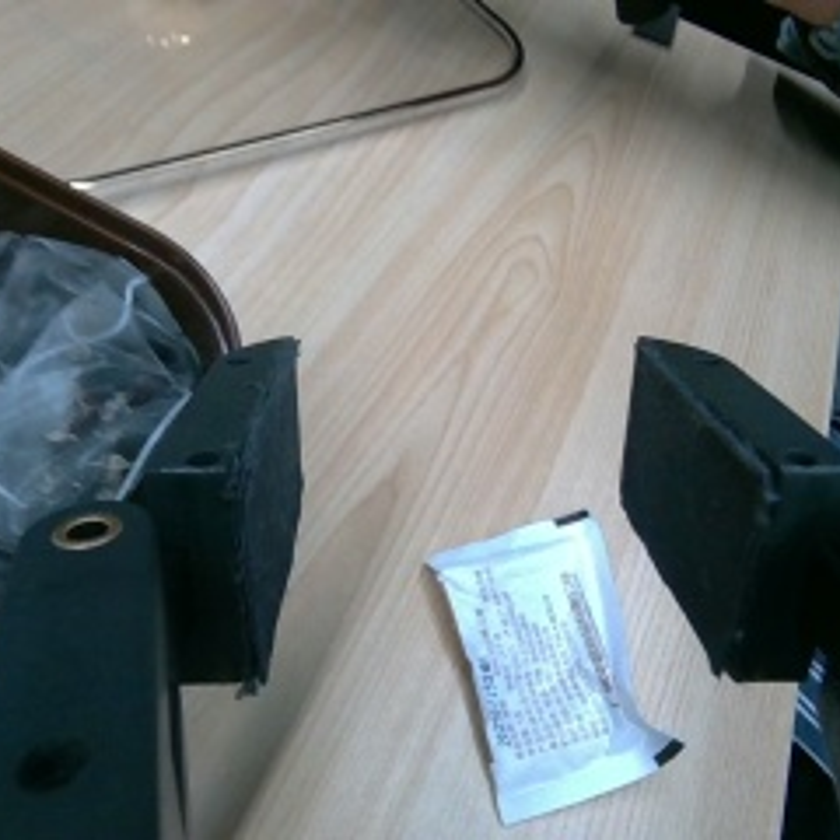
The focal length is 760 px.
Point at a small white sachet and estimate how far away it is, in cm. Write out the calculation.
Pixel: (530, 582)
Opposite edges: (512, 534), (594, 795)
Apparent size = sqrt((594 - 512)^2 + (795 - 534)^2) = 274 px
True size ≈ 6.5 cm
Depth = focal length * true size / apparent size = 760 * 6.5 / 274 = 18.0 cm
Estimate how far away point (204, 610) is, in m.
0.08
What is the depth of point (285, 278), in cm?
24.4
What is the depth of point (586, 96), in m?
0.34
